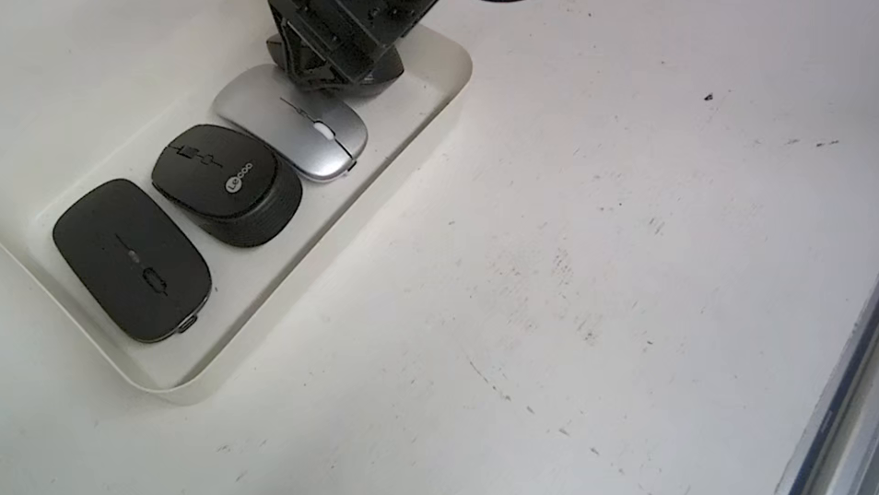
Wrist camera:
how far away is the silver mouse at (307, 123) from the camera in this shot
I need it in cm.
41.5 cm.
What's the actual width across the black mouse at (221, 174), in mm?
60 mm.
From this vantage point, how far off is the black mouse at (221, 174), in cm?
37.1 cm.
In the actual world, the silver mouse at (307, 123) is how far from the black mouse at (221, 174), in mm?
72 mm.
